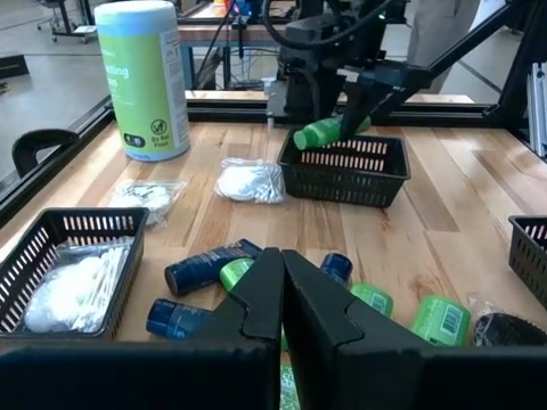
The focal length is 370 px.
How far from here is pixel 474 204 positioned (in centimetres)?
48.9

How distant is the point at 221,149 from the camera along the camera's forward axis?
0.61 meters

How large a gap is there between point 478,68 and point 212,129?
3706mm

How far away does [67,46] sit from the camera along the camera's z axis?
16.669 feet

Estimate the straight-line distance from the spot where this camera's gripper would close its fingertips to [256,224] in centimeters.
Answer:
33.3

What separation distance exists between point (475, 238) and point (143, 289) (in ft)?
1.20

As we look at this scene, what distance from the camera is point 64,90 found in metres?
3.67

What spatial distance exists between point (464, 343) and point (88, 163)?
0.55m

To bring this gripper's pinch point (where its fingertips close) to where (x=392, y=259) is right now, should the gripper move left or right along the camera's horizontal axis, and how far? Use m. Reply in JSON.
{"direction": "right", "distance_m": 0.123}

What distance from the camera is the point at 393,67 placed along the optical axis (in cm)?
36.6

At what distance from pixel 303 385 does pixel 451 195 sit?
0.49 meters

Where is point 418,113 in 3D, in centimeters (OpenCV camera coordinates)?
(26.6, -16.9, 70.3)

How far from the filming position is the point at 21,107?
10.752 ft

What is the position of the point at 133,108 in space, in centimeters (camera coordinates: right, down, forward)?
(-20.2, -13.9, 52.0)

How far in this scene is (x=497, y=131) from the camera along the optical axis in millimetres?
681

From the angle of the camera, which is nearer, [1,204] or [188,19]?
[1,204]

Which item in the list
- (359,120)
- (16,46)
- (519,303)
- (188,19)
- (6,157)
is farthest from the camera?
(16,46)

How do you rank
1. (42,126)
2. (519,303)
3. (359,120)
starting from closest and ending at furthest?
1. (519,303)
2. (359,120)
3. (42,126)

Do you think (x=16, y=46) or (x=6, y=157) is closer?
(x=6, y=157)

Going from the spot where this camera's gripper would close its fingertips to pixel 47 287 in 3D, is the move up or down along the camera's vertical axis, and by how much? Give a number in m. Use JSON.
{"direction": "down", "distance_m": 0.056}

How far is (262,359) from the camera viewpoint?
0.03 m

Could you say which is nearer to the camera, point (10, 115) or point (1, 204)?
point (1, 204)

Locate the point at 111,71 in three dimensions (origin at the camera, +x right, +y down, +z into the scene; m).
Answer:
(-0.227, -0.187, 0.498)

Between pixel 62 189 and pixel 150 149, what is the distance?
0.14 meters

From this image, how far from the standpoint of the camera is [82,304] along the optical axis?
12.20 inches

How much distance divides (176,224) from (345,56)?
0.27 meters

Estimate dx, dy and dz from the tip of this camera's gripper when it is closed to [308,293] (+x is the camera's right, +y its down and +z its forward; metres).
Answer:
(0.005, -0.002, -0.033)
